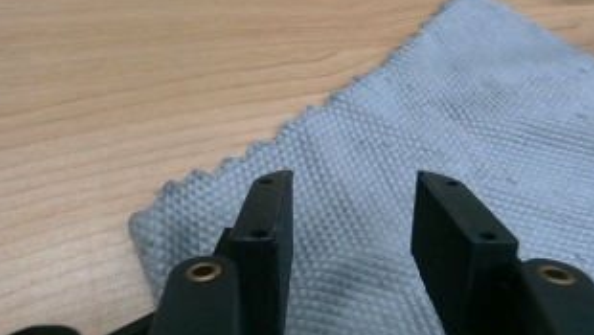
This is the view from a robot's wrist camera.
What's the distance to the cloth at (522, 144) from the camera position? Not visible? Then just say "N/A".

Approximately 17.6 cm.

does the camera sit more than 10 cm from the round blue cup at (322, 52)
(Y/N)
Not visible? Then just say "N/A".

N/A

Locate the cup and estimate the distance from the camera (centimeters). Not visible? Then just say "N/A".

N/A

